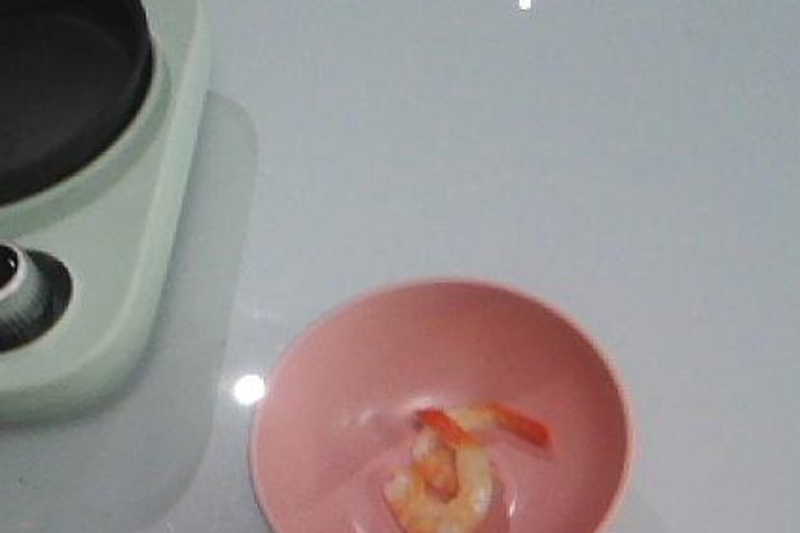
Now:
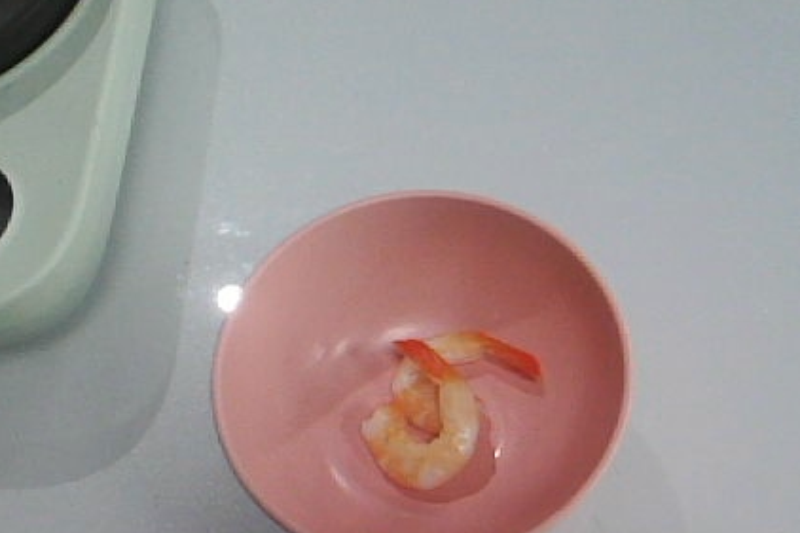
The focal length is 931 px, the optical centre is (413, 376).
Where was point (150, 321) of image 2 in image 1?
[189, 397]
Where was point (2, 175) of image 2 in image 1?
[63, 266]
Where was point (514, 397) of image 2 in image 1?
[525, 463]
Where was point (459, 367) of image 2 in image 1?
[474, 434]
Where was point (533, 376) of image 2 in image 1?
[543, 443]
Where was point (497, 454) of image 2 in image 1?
[510, 513]
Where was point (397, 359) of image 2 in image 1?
[417, 427]
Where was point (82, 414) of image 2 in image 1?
[124, 481]
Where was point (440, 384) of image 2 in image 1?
[457, 449]
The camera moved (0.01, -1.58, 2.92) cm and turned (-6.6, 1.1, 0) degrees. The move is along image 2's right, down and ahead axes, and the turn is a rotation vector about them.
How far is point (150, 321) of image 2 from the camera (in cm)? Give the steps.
Same point in image 1: (189, 397)
Lens distortion: small
Without the rotation = (189, 397) rotated by (6.6, -1.1, 0) degrees = (169, 289)
Parallax in y = 289 − 321 = -32 px
Pixels from centre = 289 − 376 = -87 px
Depth = (focal length × move down − pixels from centre × move ahead) / parallax = (931 × (-1.58) − (-87) × 2.92) / (-32) = (-1470.98 − (-254.04)) / (-32) = -1216.94 / (-32) = 38.0 cm
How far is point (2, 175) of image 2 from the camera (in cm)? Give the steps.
Same point in image 1: (63, 266)
Lens distortion: small
Without the rotation = (63, 266) rotated by (6.6, -1.1, 0) degrees = (35, 154)
Parallax in x = 35 − 2 = 33 px
Pixels from centre = 35 − 413 = -378 px
Depth = (focal length × move right − pixels from centre × move ahead) / parallax = (931 × 0.01 − (-378) × 2.92) / 33 = (9.31 − (-1103.76)) / 33 = 1113.07 / 33 = 33.7 cm
